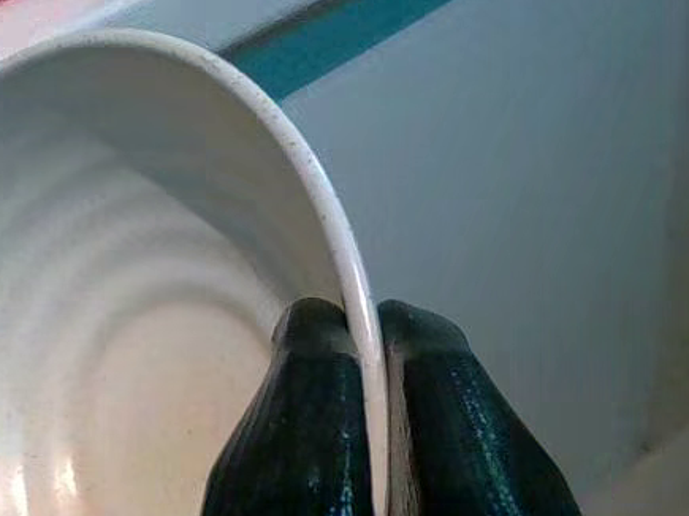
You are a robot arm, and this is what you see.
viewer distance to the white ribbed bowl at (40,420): 6 in
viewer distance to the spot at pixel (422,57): 17 in
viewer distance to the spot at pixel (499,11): 18 in
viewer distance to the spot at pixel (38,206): 6 in
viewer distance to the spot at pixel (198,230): 6 in
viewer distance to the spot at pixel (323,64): 15 in
